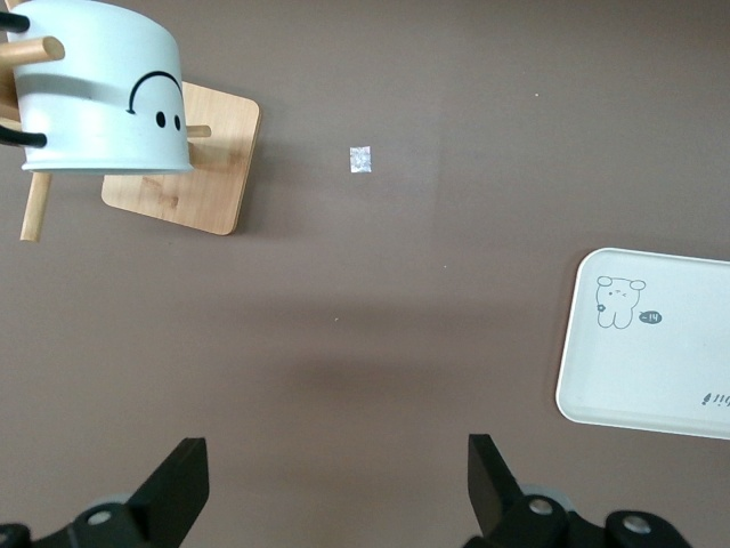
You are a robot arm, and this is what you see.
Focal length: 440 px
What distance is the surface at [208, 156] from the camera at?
51.3 cm
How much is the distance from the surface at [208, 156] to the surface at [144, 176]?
7.9 cm
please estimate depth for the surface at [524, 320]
54.1 cm
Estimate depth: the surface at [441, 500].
57.3 cm
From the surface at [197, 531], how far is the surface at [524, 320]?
50.8 cm
